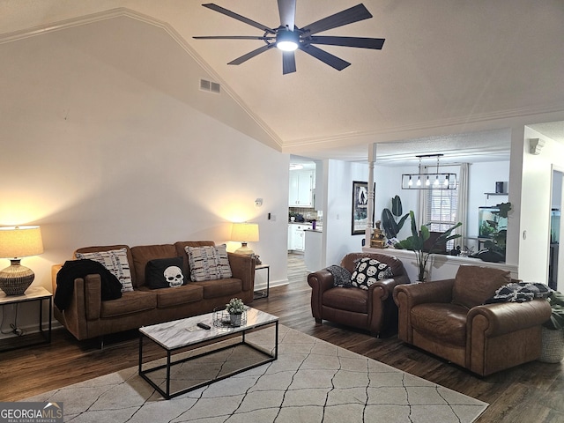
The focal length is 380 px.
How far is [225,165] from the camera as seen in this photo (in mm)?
5852

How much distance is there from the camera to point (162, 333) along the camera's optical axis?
3.09 metres

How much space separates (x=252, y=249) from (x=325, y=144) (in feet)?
6.81

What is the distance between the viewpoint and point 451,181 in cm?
717

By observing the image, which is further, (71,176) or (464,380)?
(71,176)

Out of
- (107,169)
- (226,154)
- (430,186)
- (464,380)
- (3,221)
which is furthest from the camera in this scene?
(430,186)

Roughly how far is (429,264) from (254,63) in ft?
11.5

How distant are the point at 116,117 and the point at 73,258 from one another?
1782mm

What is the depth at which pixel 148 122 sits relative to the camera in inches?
196

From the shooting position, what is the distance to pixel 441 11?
134 inches

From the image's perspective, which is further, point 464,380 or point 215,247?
point 215,247

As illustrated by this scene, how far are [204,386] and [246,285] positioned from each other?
210cm

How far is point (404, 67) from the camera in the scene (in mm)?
4168

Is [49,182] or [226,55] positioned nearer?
[49,182]

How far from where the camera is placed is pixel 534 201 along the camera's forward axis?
4.55 m

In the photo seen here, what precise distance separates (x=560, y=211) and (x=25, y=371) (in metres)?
7.21

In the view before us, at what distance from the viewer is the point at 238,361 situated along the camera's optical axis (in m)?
3.53

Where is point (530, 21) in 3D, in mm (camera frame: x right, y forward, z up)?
(2123, 3230, 1625)

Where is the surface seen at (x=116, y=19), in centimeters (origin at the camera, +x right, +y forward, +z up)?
(-194, 442, 225)

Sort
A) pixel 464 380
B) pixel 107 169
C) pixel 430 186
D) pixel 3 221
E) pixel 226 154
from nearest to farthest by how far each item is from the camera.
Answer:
1. pixel 464 380
2. pixel 3 221
3. pixel 107 169
4. pixel 226 154
5. pixel 430 186

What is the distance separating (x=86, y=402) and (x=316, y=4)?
13.1 feet

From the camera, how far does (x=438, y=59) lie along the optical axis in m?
3.90

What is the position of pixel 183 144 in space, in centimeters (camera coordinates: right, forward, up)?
(-139, 534, 94)
